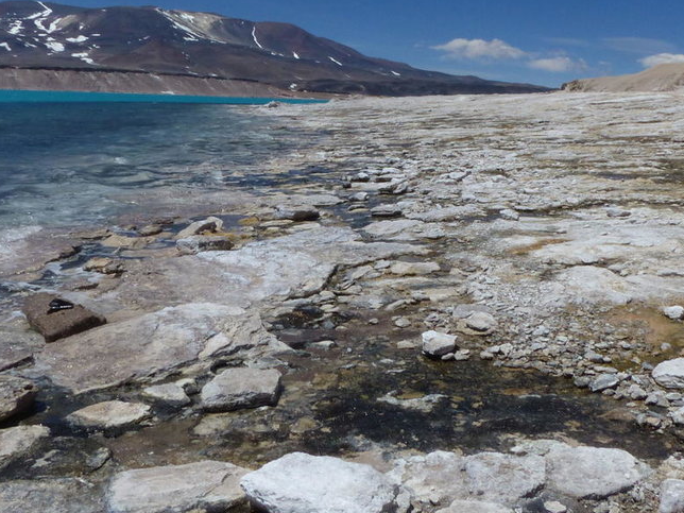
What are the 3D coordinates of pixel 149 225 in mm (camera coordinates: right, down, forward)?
(-3827, -636, 12148)

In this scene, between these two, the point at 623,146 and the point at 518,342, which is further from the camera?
the point at 623,146

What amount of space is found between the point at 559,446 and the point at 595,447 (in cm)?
24

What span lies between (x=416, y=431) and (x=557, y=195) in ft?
30.8

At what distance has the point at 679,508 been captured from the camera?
3321mm

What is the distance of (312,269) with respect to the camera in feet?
27.8

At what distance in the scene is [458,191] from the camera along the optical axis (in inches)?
536

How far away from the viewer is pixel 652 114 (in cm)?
3329

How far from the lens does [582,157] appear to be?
1894cm

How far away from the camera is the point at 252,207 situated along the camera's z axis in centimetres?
1359

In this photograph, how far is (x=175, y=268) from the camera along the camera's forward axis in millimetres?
8763

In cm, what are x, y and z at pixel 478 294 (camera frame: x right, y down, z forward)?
(161, 44, 701)

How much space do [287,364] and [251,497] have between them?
2.27m

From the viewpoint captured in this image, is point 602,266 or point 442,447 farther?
point 602,266

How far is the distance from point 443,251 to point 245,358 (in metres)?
4.01

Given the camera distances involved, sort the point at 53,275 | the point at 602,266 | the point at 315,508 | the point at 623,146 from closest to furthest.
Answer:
the point at 315,508 → the point at 602,266 → the point at 53,275 → the point at 623,146

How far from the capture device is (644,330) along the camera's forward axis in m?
5.75

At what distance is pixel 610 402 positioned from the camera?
185 inches

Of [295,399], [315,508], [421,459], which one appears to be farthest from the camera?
[295,399]

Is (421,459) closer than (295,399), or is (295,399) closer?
(421,459)

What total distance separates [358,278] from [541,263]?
8.00 ft

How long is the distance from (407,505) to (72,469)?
2302 mm

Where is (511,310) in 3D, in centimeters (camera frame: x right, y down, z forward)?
(185, 58, 648)
